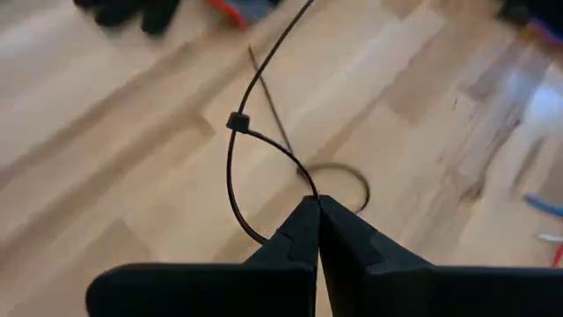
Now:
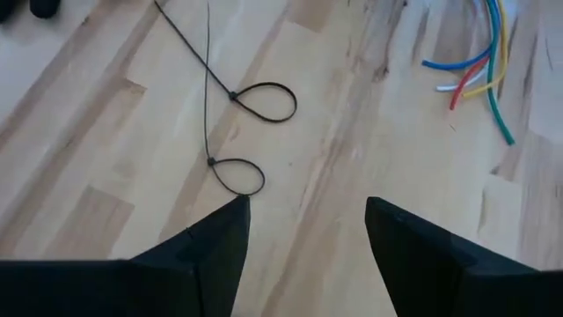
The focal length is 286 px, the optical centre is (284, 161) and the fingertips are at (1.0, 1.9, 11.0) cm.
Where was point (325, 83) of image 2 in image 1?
[407, 185]
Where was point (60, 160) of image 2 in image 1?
[103, 182]
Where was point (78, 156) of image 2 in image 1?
[123, 183]
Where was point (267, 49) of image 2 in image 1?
[351, 132]
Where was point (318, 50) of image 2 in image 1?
[407, 146]
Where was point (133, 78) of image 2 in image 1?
[207, 117]
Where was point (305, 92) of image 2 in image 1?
[384, 189]
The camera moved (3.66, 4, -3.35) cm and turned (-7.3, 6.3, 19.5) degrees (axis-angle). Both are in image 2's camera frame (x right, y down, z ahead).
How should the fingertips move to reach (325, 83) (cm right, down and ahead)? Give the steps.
In image 1: (407, 185)
Lens distortion: small
Corrected for the turn = (407, 185) rotated by (7.3, -6.3, -19.5) degrees = (367, 113)
Disparity in x = 367 - 325 = 42 px
Pixels from centre = 367 - 284 = 83 px
Depth = (focal length × move right - pixels from centre × move ahead) / disparity = (286 × 3.66 - 83 × (-3.35)) / 42 = (1046.76 - (-278.05)) / 42 = 1324.81 / 42 = 31.5 cm
Right of the camera = (x - centre x) × depth / focal length = (325 - 284) × 31.5 / 286 = 4.5 cm
Down from the camera = (y - centre y) × depth / focal length = (83 - 161) × 31.5 / 286 = -8.6 cm
From the fingertips = (right, down, depth) - fingertips = (4.5, -8.6, 31.5) - (1.0, 1.9, 11.0) = (3.5, -10.5, 20.5) cm
Would the fingertips close on that exact spot? no
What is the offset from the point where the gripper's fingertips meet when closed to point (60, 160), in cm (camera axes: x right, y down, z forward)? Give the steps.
In image 1: (103, 182)
Lens distortion: small
Corrected for the turn = (103, 182) rotated by (7.3, -6.3, -19.5) degrees = (72, 215)
Disparity in y = 215 - 160 = 55 px
Pixels from centre = 215 - 161 = 54 px
Depth = (focal length × move down - pixels from centre × move ahead) / disparity = (286 × 4 - 54 × (-3.35)) / 55 = (1144 - (-180.9)) / 55 = 1324.9 / 55 = 24.1 cm
Right of the camera ≈ -19.2 cm
Down from the camera ≈ 0.0 cm
From the fingertips = (right, down, depth) - fingertips = (-19.2, 0.0, 24.1) - (1.0, 1.9, 11.0) = (-20.2, -1.9, 13.1) cm
Would the fingertips close on that exact spot? no
